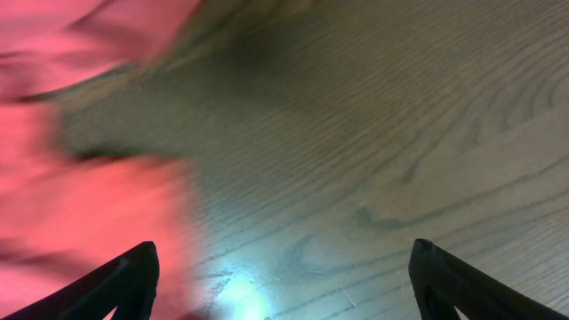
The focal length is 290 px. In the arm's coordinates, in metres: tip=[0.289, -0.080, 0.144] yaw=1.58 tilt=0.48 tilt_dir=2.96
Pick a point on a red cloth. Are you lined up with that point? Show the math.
Red cloth: at (89, 178)
Spot straight below the gripper: (265, 206)
Error right in the picture ≈ -0.145 m
Error up in the picture ≈ 0.023 m
Picture right, in the arm's axes = (cos(yaw), sin(yaw)) = (cos(1.58), sin(1.58)) = (-0.009, 1.000)
Picture up, in the arm's axes = (-sin(yaw), cos(yaw)) = (-1.000, -0.009)
Move = error right × picture right + error up × picture up = -0.145 × (-0.009, 1.000) + 0.023 × (-1.000, -0.009) = (-0.022, -0.145) m
Goal = tip + move = (0.289, -0.080) + (-0.022, -0.145) = (0.267, -0.225) m
Distance to move = √((-0.022)² + (-0.145)²) = 0.147 m
Lined up (within 0.02 m)? 0.147 ≥ 0.02, so no
